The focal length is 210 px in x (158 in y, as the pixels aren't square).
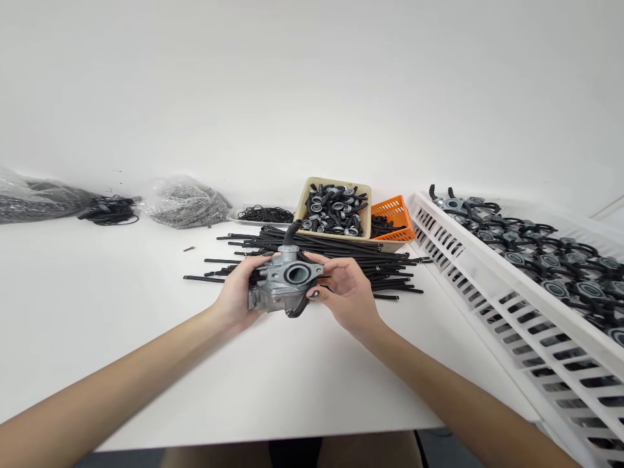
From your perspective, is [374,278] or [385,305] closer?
[385,305]

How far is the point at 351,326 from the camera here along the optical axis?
0.220m

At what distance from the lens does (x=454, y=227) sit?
1.154ft

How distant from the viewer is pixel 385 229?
462mm

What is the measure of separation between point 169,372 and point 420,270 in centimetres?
41.4

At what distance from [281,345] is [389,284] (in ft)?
0.716

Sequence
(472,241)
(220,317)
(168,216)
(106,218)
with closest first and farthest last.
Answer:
(220,317) < (472,241) < (168,216) < (106,218)

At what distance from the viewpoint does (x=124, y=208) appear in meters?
0.480

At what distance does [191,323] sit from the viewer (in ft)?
0.685

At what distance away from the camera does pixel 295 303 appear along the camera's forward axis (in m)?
0.216

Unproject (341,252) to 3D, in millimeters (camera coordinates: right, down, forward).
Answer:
(55, 45, 371)

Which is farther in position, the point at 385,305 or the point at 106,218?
the point at 106,218

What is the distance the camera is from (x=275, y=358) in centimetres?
23.9

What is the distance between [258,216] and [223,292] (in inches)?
12.31

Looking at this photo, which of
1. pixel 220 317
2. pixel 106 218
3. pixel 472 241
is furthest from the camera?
pixel 106 218

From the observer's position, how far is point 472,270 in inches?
12.64

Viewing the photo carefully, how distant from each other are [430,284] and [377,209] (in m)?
0.252

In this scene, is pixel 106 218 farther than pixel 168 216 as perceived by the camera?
Yes

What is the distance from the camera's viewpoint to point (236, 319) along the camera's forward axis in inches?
8.61

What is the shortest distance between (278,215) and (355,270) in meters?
0.317

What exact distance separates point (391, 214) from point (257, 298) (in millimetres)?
401

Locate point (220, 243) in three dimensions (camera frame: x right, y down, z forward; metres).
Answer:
(-0.182, 0.024, 0.423)

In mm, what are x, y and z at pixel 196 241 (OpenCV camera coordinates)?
(-229, 19, 426)
